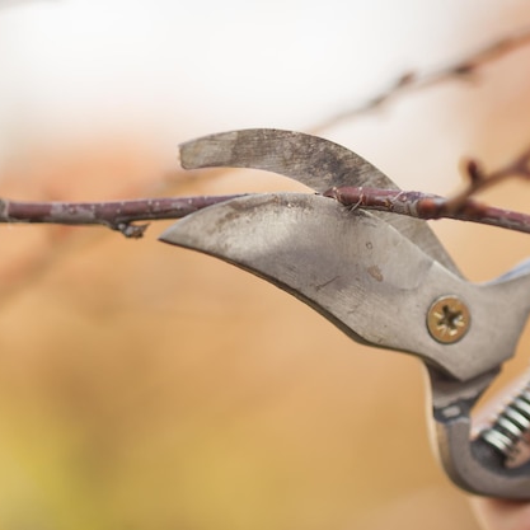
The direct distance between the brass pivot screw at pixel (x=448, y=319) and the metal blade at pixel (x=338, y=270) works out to 1.4 inches.
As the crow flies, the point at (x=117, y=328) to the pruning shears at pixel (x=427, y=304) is 6.1 inches.
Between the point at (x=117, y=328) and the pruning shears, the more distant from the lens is the point at (x=117, y=328).
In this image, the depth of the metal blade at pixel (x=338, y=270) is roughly 9.6 inches.
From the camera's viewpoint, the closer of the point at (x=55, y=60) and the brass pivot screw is the brass pivot screw.
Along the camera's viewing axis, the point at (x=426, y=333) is 10.6 inches out.
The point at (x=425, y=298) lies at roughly 10.4 inches from the camera.
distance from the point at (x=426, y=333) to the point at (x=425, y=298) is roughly 0.3 inches
